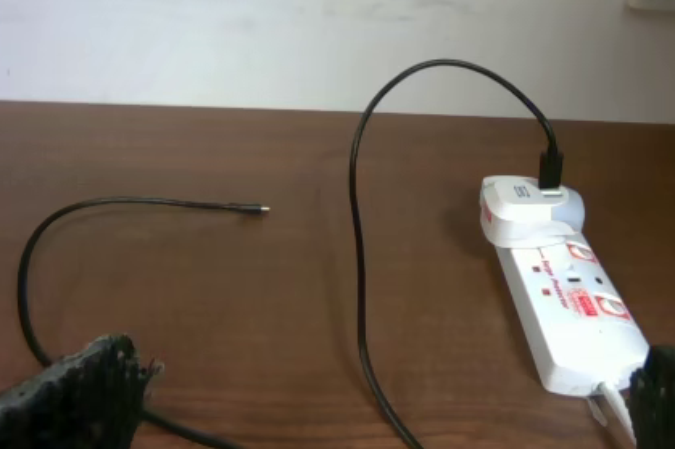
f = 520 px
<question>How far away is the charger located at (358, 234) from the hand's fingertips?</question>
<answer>30 centimetres</answer>
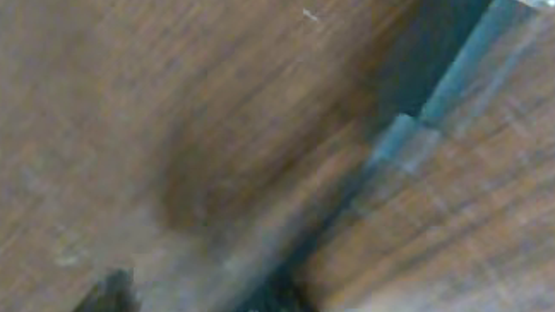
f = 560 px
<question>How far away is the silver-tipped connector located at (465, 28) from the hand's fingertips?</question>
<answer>6 centimetres</answer>
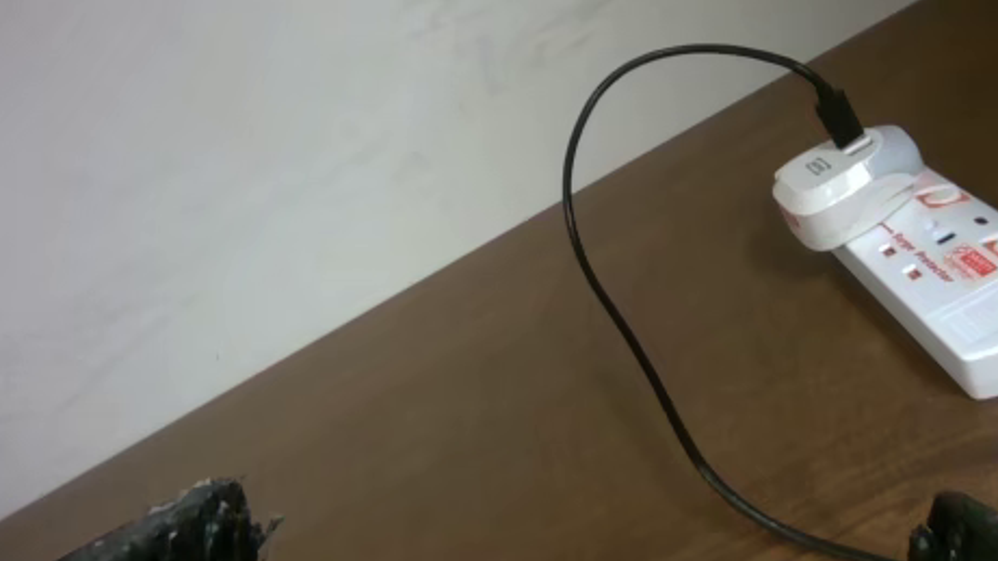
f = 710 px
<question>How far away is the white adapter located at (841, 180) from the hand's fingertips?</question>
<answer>29 centimetres</answer>
